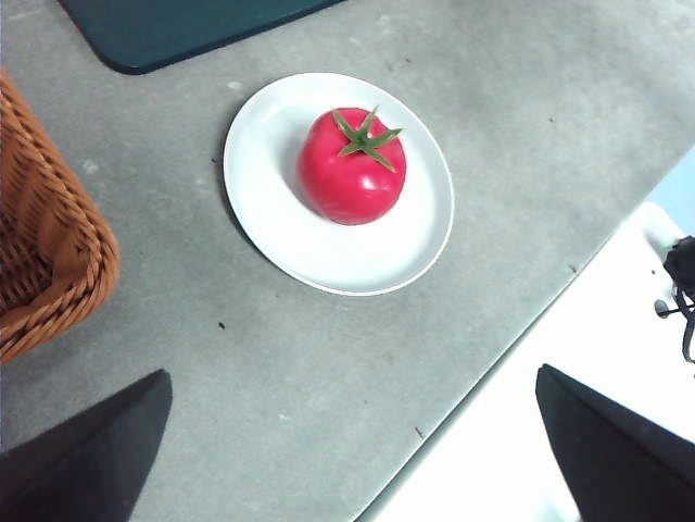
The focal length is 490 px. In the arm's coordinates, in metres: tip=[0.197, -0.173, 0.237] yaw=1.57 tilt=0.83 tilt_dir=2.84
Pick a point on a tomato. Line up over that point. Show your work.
Tomato: at (351, 163)
Spot straight below the gripper: (250, 443)
Error right in the image ≈ 0.043 m
Error up in the image ≈ 0.173 m
Image right, in the arm's axes = (cos(yaw), sin(yaw)) = (cos(1.57), sin(1.57)) = (0.001, 1.000)
Image up, in the arm's axes = (-sin(yaw), cos(yaw)) = (-1.000, 0.001)
Move = error right × image right + error up × image up = 0.043 × (0.001, 1.000) + 0.173 × (-1.000, 0.001) = (-0.173, 0.043) m
New position = tip + move = (0.197, -0.173) + (-0.173, 0.043) = (0.024, -0.130) m
Distance to move = √((-0.173)² + 0.043²) = 0.178 m
Lined up before the move (within 0.02 m)? 0.178 ≥ 0.02, so no
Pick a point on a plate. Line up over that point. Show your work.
Plate: at (373, 258)
Spot straight below the gripper: (250, 443)
Error right in the image ≈ 0.082 m
Error up in the image ≈ 0.137 m
Image right, in the arm's axes = (cos(yaw), sin(yaw)) = (cos(1.57), sin(1.57)) = (0.001, 1.000)
Image up, in the arm's axes = (-sin(yaw), cos(yaw)) = (-1.000, 0.001)
Move = error right × image right + error up × image up = 0.082 × (0.001, 1.000) + 0.137 × (-1.000, 0.001) = (-0.137, 0.082) m
New position = tip + move = (0.197, -0.173) + (-0.137, 0.082) = (0.060, -0.091) m
Distance to move = √((-0.137)² + 0.082²) = 0.160 m
Lined up before the move (within 0.02 m)? 0.160 ≥ 0.02, so no
